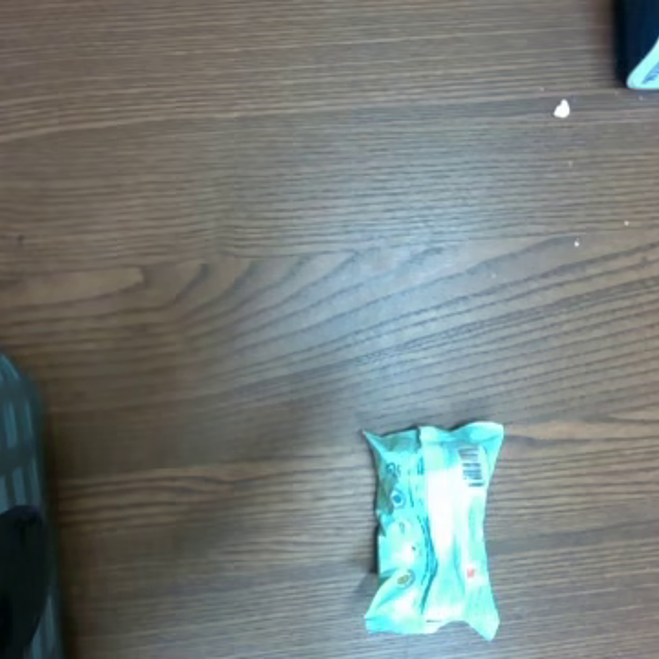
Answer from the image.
sideways alignment to the teal packet: 4.8cm right
the teal packet camera distance: 35.4cm
